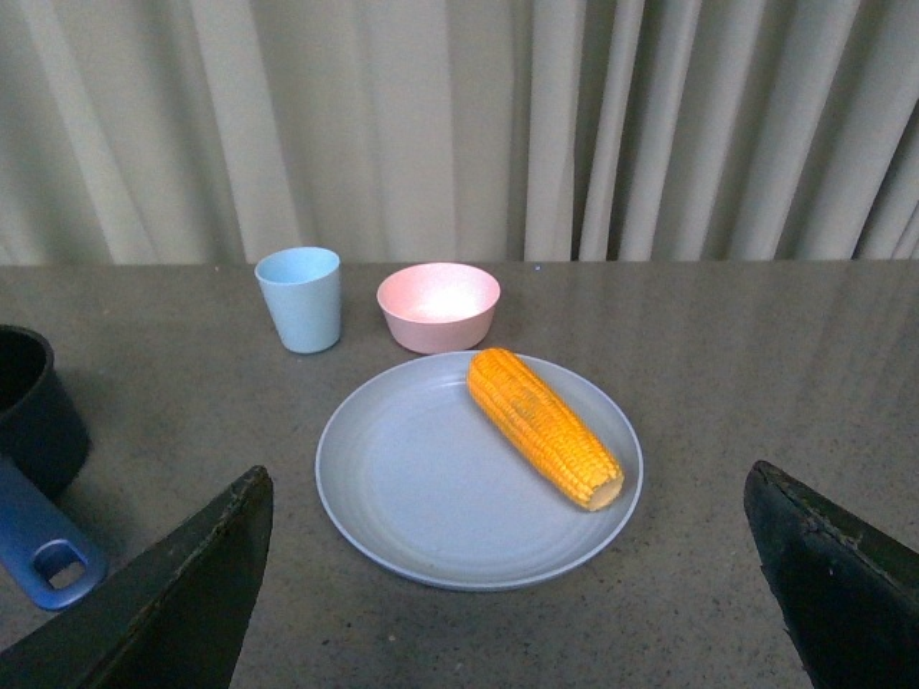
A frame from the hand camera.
Operator: Which way should the end effector shift to line up with the plate at <428, 491>, left or right? Answer in a sentence.
Robot: To line up with the plate at <428, 491>, the gripper must shift left.
Operator: Would the hand remain short of the corn at <521, 405> following a 20 inches forward move along its axis?
Robot: no
Operator: Is the corn at <521, 405> on the left or right of the gripper as seen in the photo? Answer in a sentence.
Robot: To center on the corn at <521, 405>, the arm must translate right.
